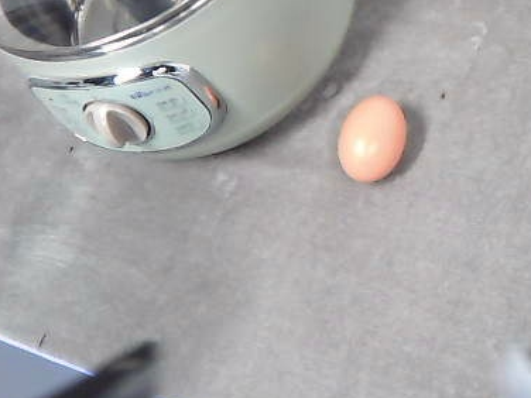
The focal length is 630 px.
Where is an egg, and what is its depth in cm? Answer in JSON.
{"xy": [373, 130], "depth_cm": 39.5}
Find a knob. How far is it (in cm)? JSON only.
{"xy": [119, 126], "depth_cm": 38.5}
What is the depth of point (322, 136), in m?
0.45
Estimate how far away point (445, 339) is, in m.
0.37
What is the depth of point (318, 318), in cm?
39.8
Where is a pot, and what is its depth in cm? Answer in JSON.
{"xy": [170, 24], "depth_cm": 34.0}
